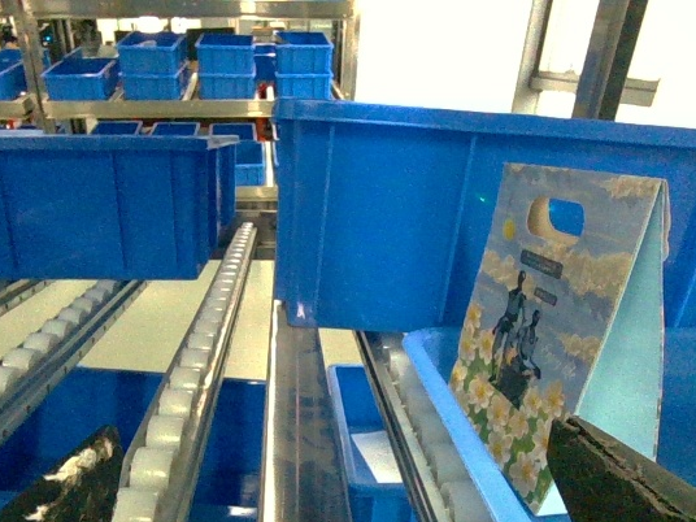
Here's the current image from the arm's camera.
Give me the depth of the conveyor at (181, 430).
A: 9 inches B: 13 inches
B: 13 inches
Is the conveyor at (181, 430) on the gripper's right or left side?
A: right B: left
B: left
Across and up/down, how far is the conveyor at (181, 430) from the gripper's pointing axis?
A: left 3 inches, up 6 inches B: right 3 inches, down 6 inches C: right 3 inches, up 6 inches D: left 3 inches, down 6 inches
D: left 3 inches, down 6 inches
